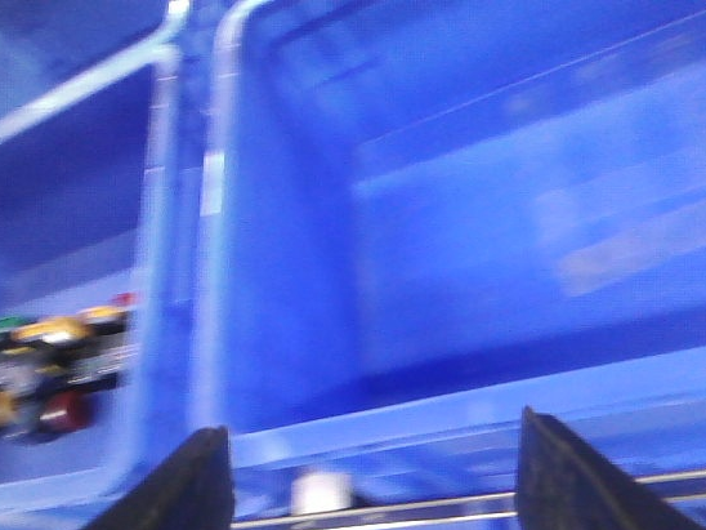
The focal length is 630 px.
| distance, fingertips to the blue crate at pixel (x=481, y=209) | 39 cm |
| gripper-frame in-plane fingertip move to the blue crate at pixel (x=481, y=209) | 9 cm to the right / 4 cm down |
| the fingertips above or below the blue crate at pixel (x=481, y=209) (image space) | below |
